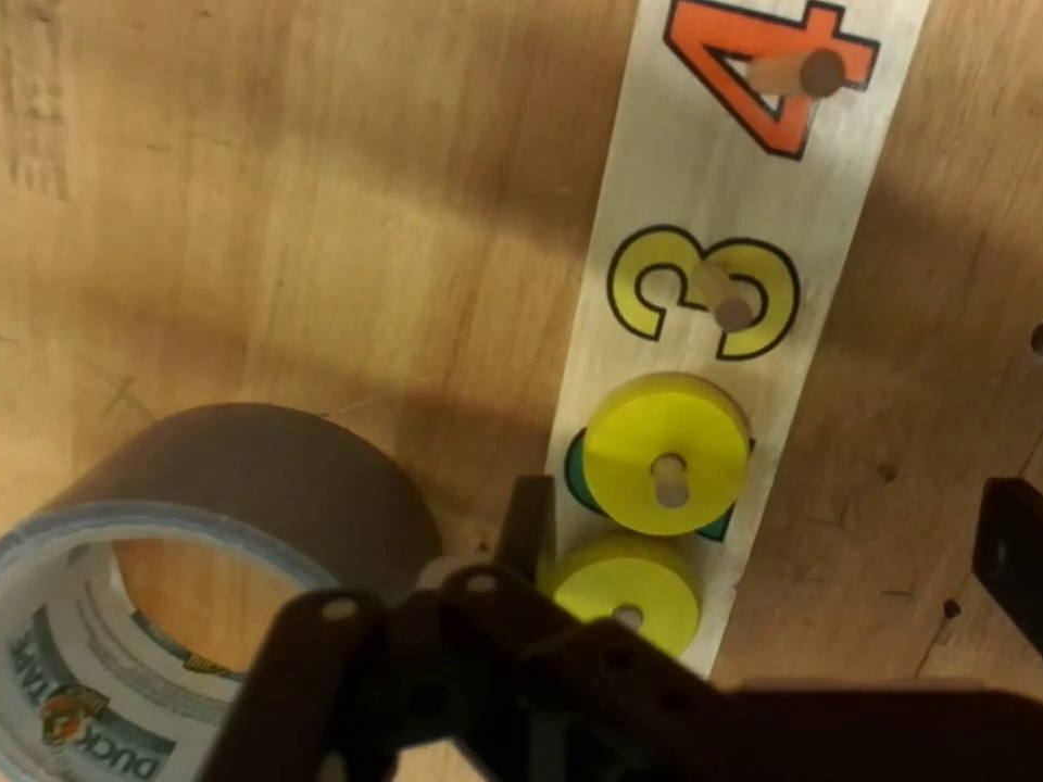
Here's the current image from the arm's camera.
- Give the depth of the numbered wooden peg board seen at (739, 164) relative to the camera. Measure in centimeters. Leave out the unit.
= 17.1
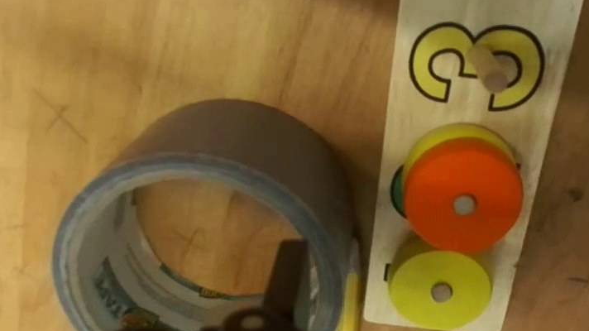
- Give the depth of the yellow block seen at (439, 281) relative to the camera. Measure in centimeters. Leave out the unit.
= 21.1
